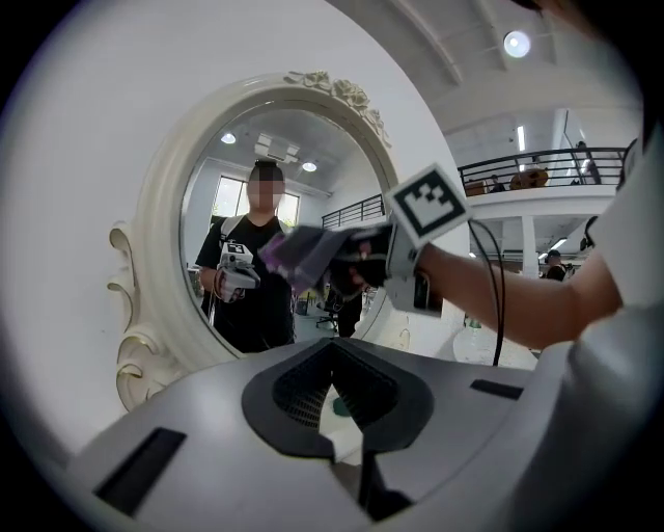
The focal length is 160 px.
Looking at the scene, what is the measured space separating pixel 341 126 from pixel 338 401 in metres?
0.664

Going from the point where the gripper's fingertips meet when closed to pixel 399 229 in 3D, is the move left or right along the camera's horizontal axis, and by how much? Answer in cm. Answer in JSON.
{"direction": "right", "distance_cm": 6.0}

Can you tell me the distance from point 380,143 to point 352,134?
0.259ft

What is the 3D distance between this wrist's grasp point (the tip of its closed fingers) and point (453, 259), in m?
0.156

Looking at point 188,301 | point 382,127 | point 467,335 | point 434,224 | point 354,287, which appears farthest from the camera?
point 467,335

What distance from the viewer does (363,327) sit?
374mm

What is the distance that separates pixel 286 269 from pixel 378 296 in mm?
293

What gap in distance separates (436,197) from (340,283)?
164mm

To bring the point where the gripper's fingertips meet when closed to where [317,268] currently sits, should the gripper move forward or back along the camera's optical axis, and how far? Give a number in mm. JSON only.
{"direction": "forward", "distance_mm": 66}

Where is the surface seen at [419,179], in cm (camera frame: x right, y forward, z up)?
(8.5, 12.8, 8.1)

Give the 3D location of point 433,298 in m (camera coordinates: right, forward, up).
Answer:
(0.127, 0.172, -0.043)

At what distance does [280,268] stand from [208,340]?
140 millimetres

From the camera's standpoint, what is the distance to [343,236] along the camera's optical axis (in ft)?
0.621

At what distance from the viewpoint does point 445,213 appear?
120 mm

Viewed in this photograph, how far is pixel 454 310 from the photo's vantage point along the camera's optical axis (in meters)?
0.925

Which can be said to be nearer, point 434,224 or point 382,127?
point 434,224

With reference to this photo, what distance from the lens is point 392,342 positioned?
0.388m

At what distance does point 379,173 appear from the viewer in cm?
39.6

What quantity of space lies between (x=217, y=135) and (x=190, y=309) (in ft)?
0.840

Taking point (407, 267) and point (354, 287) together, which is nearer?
point (407, 267)

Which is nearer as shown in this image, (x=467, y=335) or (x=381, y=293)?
(x=381, y=293)

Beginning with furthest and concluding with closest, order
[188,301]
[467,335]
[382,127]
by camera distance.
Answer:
[467,335] → [382,127] → [188,301]

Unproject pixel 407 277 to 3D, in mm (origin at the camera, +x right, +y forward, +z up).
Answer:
(85, 164, -16)

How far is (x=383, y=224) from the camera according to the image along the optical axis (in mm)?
162

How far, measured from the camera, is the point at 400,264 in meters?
0.149

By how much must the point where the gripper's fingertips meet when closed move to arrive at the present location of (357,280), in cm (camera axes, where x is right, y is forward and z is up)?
(3.3, 13.1, 2.8)

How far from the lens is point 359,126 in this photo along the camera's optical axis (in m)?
0.319
